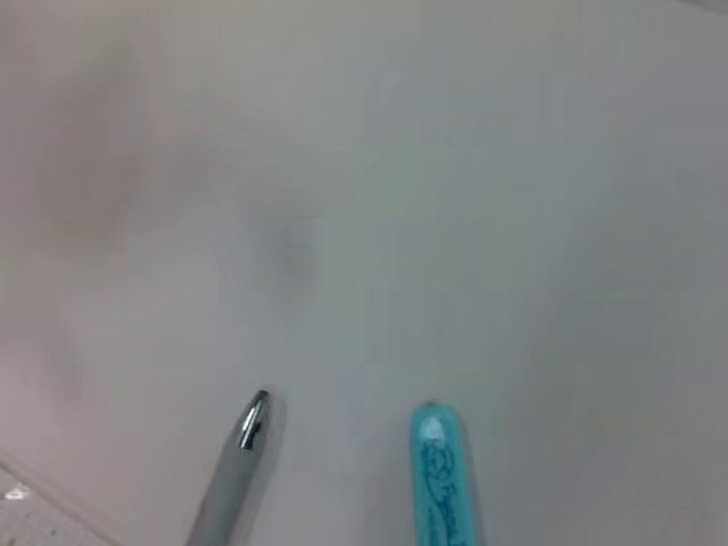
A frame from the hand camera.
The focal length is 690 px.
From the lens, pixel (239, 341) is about 21.8 cm away.
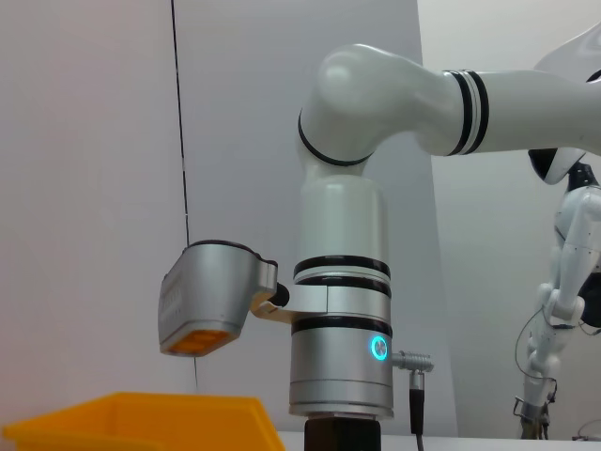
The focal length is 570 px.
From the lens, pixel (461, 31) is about 240.2 cm away.
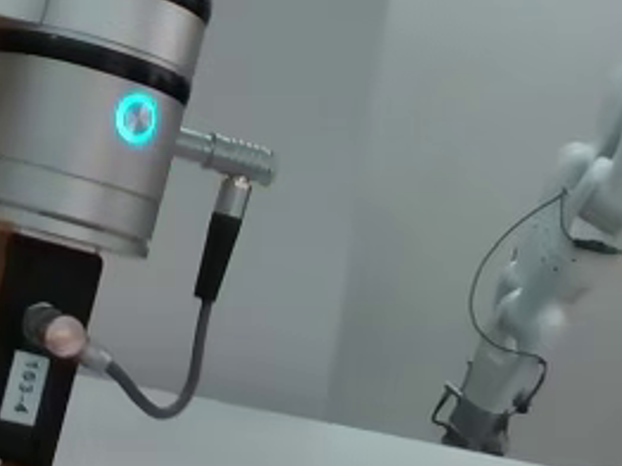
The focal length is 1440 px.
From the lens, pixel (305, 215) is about 86.1 cm away.
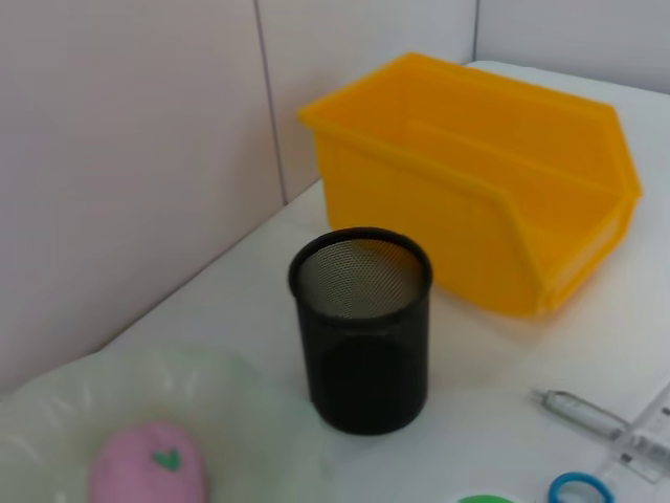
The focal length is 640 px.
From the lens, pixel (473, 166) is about 54.6 cm away.
